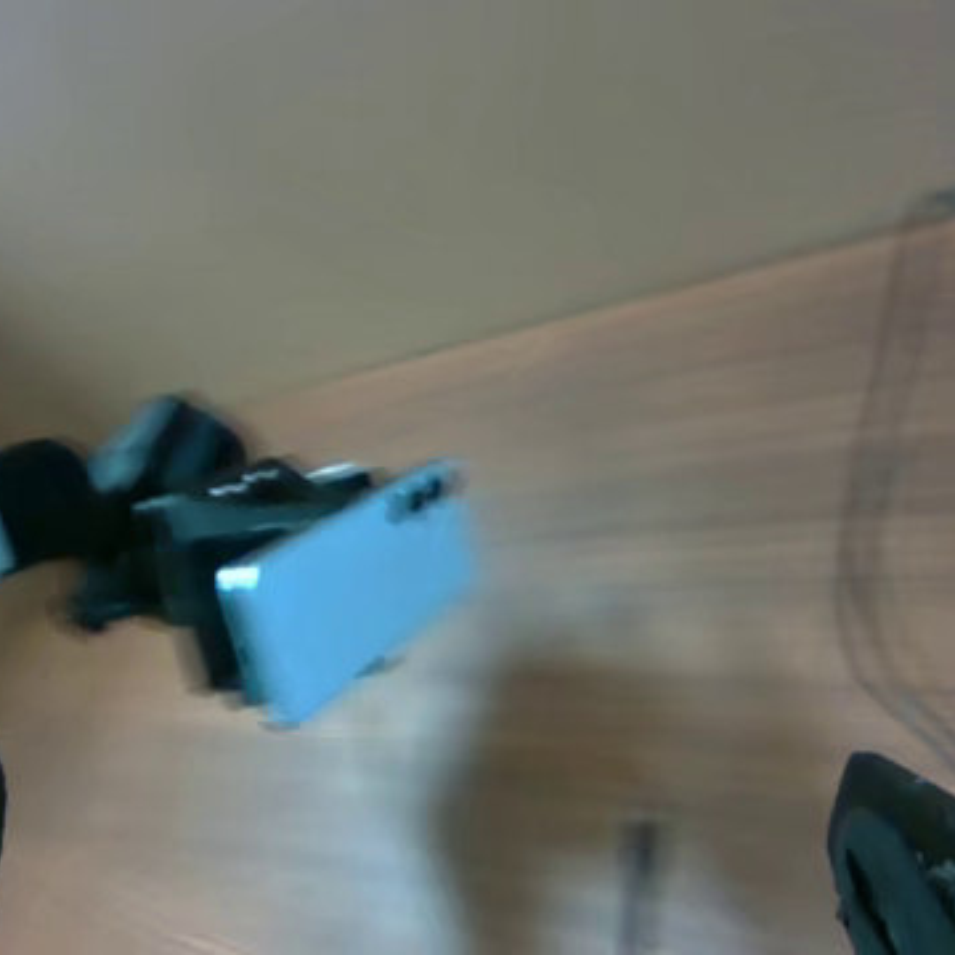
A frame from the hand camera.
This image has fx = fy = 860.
Query: From the wrist camera view, is the phone at <330, 598> on the gripper's left side? Reply YES or NO.
Result: YES.
Query: From the camera, how far is the phone at <330, 598>? Roughly is fine.
Result: Approximately 35 centimeters.
